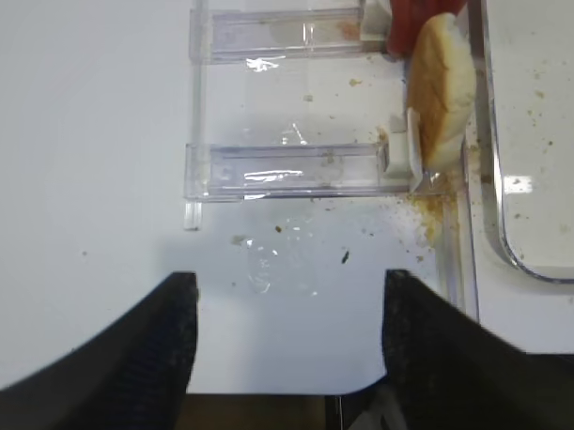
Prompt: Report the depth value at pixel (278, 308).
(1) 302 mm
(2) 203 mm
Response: 1

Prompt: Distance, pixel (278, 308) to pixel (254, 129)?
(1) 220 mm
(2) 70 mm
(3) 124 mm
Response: 3

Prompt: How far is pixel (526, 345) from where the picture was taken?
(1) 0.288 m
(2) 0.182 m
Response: 1

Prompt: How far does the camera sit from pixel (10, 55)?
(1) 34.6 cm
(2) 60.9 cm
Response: 1

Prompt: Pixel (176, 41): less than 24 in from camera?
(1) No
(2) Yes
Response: 2

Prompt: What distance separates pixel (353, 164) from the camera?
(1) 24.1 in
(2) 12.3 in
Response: 2

